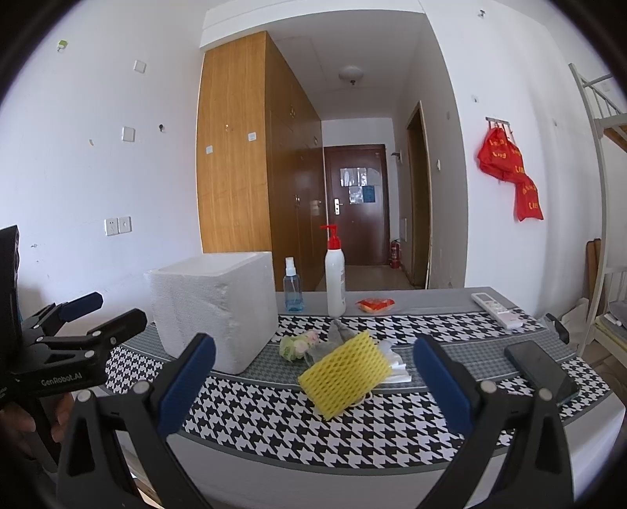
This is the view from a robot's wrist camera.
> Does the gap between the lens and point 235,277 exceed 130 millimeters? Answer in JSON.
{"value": true}
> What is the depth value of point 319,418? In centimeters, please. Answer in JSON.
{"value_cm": 24.2}
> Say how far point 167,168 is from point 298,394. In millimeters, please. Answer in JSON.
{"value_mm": 1577}
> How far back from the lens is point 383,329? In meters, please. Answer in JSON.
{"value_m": 0.443}
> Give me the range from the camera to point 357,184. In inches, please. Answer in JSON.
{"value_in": 147.0}
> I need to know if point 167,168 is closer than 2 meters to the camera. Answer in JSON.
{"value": true}
